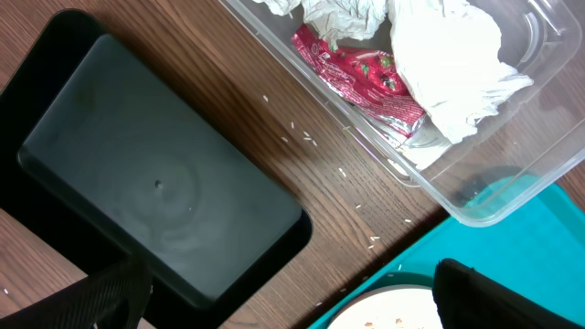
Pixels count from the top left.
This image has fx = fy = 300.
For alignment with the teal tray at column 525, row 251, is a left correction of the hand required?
No.
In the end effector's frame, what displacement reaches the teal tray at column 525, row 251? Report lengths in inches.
Right: 9.1 in, down: 5.2 in and forward: 6.0 in.
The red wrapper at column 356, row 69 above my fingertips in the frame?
Yes.
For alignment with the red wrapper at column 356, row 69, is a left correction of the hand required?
No.
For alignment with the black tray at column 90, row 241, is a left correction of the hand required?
Yes.
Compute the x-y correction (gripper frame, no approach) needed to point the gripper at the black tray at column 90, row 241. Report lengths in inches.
Left: 8.1 in and down: 5.1 in.
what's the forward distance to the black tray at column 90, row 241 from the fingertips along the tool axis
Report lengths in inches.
Roughly 6.4 in.
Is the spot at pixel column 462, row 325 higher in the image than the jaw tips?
No.
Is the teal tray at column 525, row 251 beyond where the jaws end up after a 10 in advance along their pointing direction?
No.
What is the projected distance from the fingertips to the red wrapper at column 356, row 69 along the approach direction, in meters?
Roughly 0.173 m.
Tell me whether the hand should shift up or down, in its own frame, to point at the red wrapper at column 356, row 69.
Up.
